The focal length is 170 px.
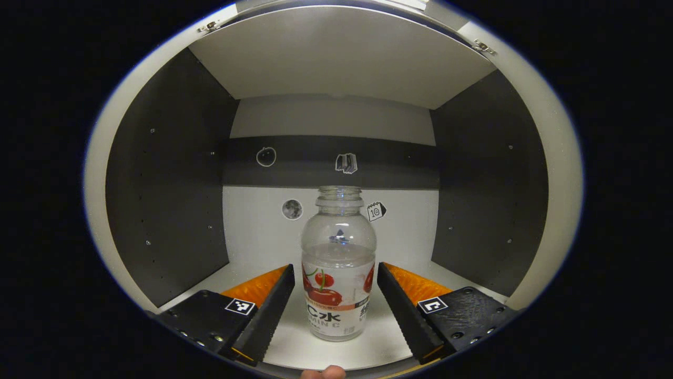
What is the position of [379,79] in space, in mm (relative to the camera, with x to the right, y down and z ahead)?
(78, -229, 230)

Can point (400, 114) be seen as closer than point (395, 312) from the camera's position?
No

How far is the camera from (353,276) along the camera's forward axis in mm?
103

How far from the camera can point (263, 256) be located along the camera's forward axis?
0.269 meters

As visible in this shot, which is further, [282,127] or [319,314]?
[282,127]

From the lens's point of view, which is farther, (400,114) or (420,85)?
(400,114)

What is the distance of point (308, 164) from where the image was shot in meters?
0.271

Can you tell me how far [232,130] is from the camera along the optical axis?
9.95 inches

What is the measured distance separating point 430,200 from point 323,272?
0.283m

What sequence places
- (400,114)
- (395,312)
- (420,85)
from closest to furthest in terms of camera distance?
(395,312) < (420,85) < (400,114)

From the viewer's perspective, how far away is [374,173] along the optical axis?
28.4 cm

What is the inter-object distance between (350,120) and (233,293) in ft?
1.037

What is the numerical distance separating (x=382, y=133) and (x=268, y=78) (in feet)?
0.805

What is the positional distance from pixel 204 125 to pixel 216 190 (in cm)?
13.7

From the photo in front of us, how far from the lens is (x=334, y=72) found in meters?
0.220

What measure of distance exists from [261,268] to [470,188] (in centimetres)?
41.2

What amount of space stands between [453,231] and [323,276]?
27.6cm

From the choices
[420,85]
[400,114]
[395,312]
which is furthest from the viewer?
[400,114]

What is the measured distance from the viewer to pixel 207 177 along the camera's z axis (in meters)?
0.225

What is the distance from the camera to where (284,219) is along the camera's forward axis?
0.273 meters

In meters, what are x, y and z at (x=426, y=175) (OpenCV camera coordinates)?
(0.179, -0.038, 0.297)

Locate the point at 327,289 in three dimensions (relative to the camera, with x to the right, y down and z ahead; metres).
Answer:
(-0.006, 0.080, 0.103)

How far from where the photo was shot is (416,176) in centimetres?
29.4
